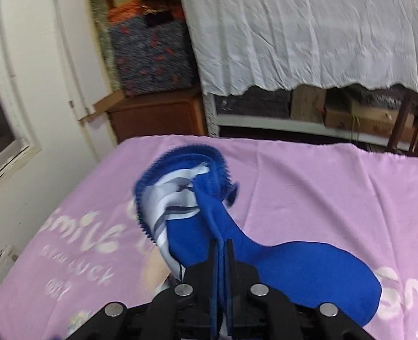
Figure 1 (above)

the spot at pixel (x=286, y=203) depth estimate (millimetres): 330
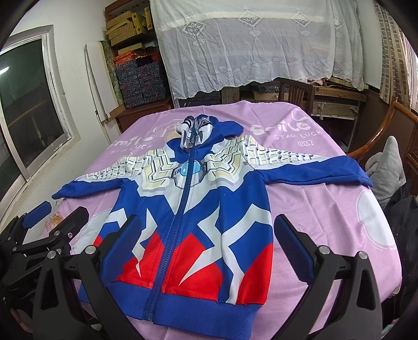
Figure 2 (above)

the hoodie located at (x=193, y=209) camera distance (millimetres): 284
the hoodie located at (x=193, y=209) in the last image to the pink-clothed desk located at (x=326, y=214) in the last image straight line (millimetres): 253
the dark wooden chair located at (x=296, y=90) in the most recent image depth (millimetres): 869
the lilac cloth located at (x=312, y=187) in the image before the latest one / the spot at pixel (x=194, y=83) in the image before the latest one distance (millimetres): 999
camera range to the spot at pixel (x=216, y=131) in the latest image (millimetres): 449
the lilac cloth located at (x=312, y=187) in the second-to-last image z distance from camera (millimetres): 337
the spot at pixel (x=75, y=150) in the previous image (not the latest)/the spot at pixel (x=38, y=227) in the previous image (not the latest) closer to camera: spot at pixel (x=38, y=227) in the previous image (not the latest)
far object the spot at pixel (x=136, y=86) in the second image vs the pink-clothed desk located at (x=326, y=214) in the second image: spot at pixel (x=136, y=86) in the second image
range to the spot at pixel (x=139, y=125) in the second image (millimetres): 743
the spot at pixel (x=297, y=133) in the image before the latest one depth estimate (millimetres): 1057
